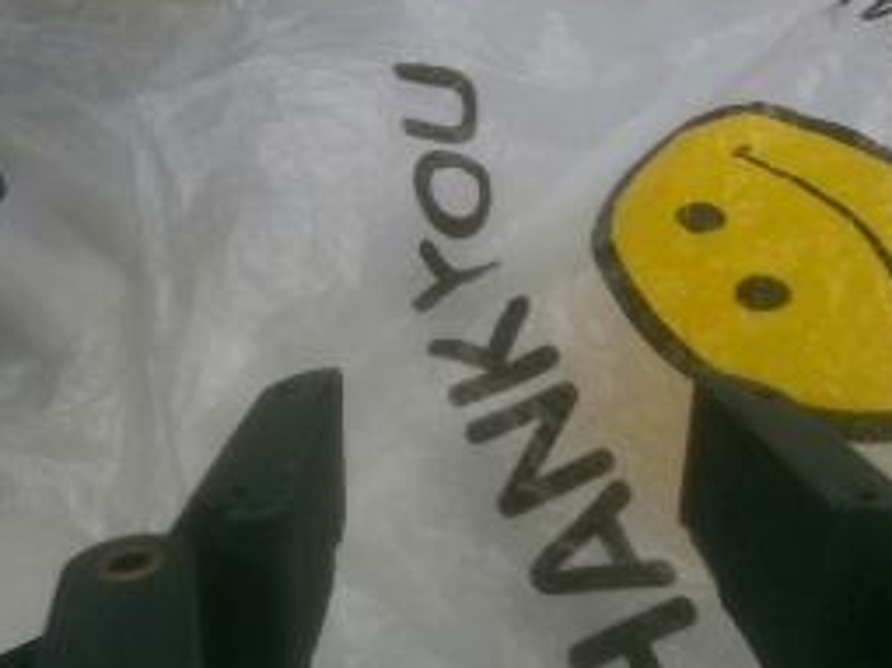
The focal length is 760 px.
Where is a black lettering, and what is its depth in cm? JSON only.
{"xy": [631, 575], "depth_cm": 18.2}
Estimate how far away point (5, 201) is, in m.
0.266
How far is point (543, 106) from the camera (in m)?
0.291
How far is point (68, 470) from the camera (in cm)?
20.2
